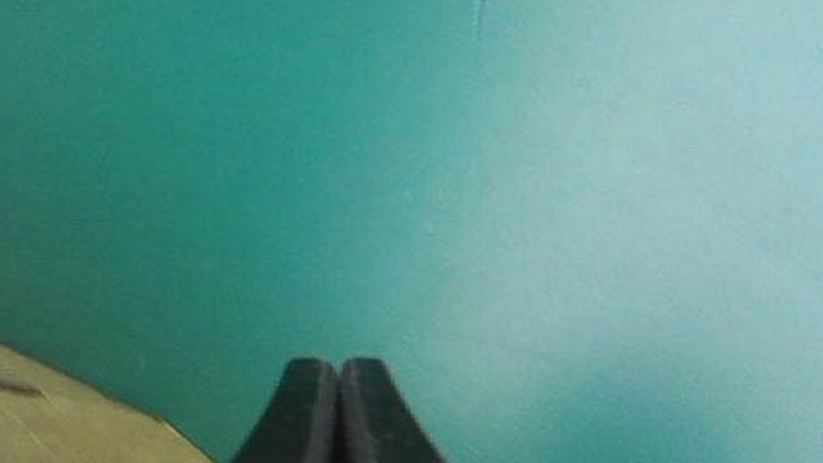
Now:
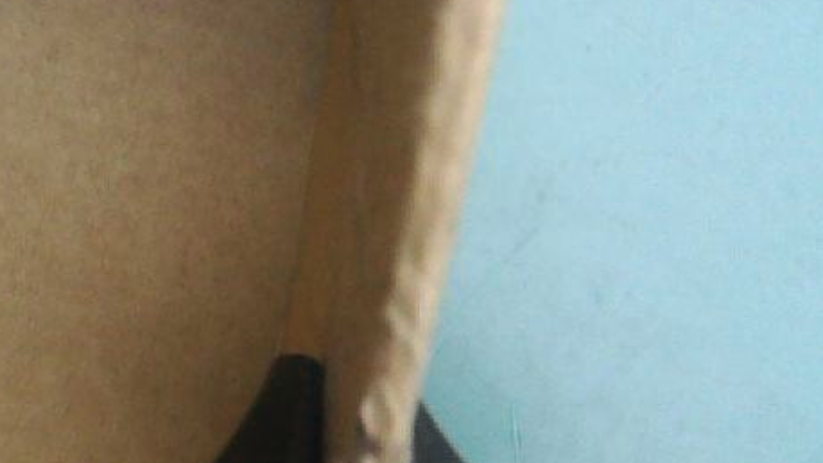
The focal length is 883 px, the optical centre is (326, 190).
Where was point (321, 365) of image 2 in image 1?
on the gripper
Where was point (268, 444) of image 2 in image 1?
on the gripper
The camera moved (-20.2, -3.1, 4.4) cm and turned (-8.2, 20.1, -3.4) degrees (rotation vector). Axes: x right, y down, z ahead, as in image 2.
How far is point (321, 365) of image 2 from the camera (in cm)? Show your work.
In image 1: it moves with the camera, so can't triangulate
Depth: about 11.9 cm
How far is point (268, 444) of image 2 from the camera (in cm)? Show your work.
In image 1: it moves with the camera, so can't triangulate
Depth: about 9.3 cm
